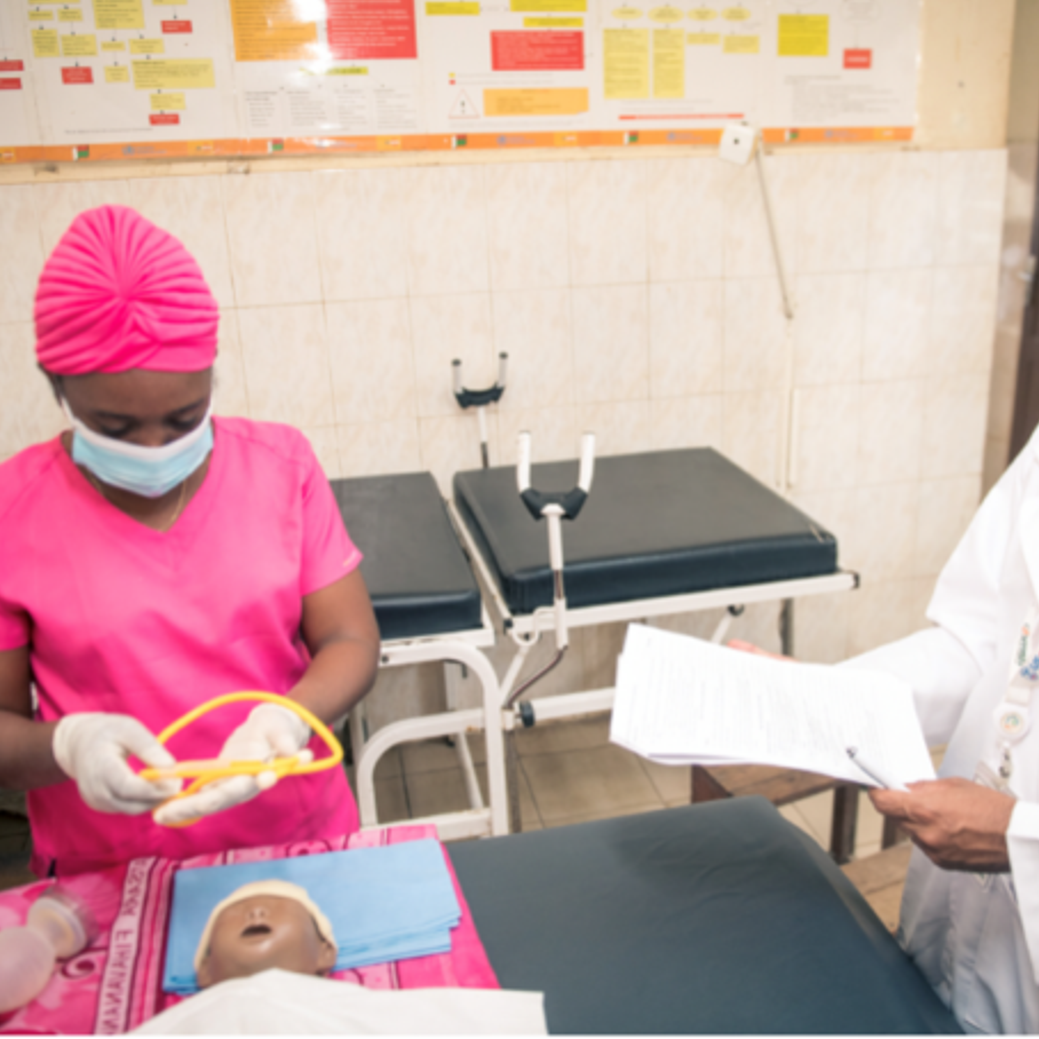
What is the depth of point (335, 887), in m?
0.935
